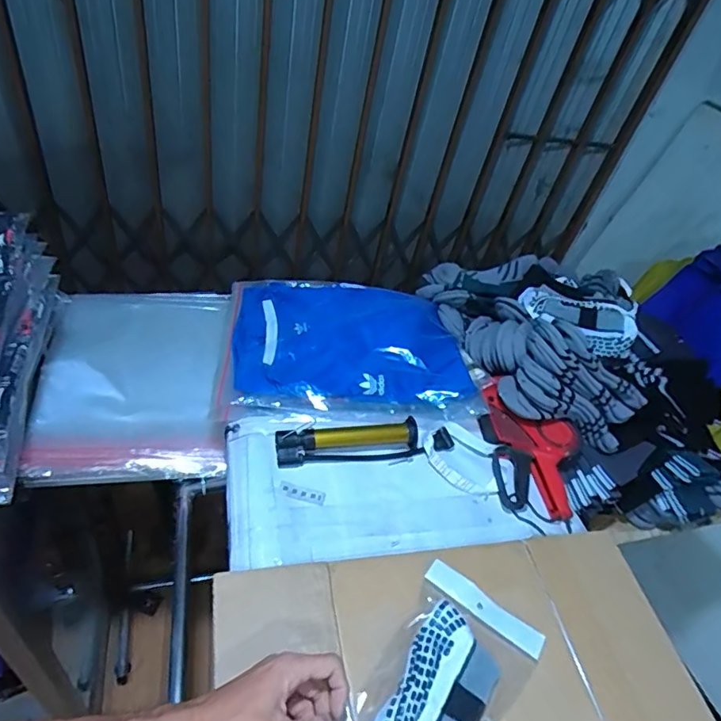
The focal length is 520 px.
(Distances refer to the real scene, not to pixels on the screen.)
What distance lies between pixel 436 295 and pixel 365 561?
49.4 centimetres

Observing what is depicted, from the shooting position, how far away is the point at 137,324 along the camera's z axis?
0.994 metres

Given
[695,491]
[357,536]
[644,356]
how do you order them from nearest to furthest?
[357,536] < [695,491] < [644,356]

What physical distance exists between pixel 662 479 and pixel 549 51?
4.476ft

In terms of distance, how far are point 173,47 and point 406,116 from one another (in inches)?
28.66

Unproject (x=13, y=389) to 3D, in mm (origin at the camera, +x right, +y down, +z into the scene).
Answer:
(-408, 34, 605)

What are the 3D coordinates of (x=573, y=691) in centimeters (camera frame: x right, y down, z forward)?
(22.3, 34.7, 55.8)

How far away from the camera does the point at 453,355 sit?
844 millimetres

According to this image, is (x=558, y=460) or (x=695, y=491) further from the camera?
(x=695, y=491)

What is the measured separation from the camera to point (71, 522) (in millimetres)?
1020

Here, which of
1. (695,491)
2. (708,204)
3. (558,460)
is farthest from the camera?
(708,204)

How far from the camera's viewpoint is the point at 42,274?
75.9 centimetres

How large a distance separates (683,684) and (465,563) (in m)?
0.243

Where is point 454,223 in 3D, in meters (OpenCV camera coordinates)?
(0.351, -0.515, 1.972)

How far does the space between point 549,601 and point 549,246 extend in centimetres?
172.1

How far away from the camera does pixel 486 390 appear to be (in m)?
0.793

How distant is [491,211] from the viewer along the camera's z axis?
1951mm

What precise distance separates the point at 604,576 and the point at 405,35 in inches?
58.90

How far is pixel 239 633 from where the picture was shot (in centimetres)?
53.0

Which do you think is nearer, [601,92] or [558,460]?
[558,460]

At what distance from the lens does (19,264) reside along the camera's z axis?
0.708 m

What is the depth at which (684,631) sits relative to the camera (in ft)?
4.987

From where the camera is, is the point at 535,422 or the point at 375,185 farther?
the point at 375,185
